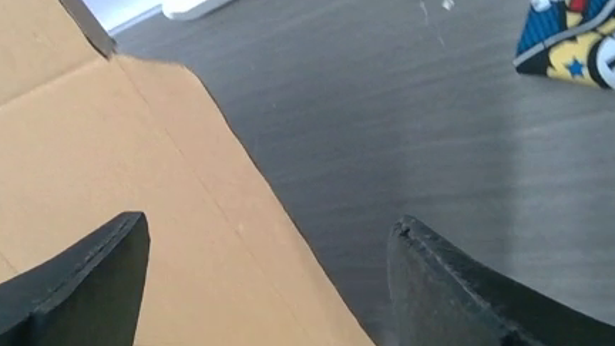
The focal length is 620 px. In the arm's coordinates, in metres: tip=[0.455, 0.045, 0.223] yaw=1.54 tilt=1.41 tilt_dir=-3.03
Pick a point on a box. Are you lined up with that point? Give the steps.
Box: pixel (59, 133)
Spot straight below the gripper: (568, 341)
Offset right in the picture ≈ -0.144 m
Offset up in the picture ≈ 0.087 m
Picture right, in the arm's axes = (cos(yaw), sin(yaw)) = (cos(1.54), sin(1.54)) = (0.031, 1.000)
Picture up, in the arm's axes = (-sin(yaw), cos(yaw)) = (-1.000, 0.031)
Move = offset right · picture right + offset up · picture up = -0.144 · (0.031, 1.000) + 0.087 · (-1.000, 0.031) = (-0.091, -0.141) m
Goal = tip + move = (0.455, 0.045) + (-0.091, -0.141) = (0.364, -0.096) m
Distance to move = √((-0.091)² + (-0.141)²) = 0.168 m
Lined up (within 0.02 m)? 0.168 ≥ 0.02, so no
